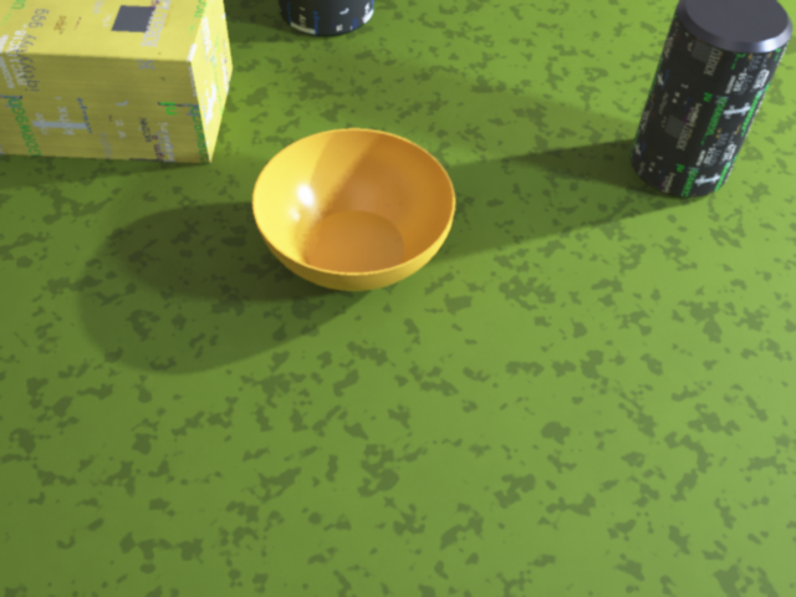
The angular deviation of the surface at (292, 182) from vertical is 31°.
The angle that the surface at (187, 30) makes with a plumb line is 90°.
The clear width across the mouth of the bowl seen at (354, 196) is 5 inches.
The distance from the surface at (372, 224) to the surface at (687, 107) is 8 inches.
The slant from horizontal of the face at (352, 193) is 44°.
